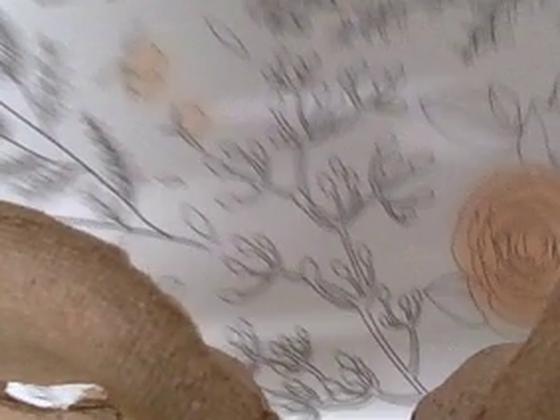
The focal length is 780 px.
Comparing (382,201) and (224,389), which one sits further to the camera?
(382,201)

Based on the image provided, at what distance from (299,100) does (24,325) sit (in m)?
0.131

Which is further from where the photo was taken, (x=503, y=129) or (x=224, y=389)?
(x=503, y=129)

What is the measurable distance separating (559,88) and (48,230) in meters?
0.149

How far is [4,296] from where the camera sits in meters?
0.068

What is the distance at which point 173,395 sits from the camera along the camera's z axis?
0.065 meters

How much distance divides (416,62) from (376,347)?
2.76 inches

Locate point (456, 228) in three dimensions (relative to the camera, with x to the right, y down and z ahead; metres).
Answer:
(0.043, 0.004, 0.185)

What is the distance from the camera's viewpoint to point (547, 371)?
0.206 ft

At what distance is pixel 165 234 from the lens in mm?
195

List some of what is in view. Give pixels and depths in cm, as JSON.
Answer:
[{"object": "brown pulp cup carrier", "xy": [105, 292], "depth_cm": 6.5}]

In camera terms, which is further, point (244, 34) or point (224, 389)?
point (244, 34)

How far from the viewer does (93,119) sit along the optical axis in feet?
0.655

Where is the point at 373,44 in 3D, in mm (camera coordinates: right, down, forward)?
(23, -42, 191)

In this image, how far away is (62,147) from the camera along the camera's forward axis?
200 millimetres

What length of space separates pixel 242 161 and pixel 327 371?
5.5 centimetres

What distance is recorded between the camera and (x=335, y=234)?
7.44 inches

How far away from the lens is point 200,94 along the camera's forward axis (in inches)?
7.72
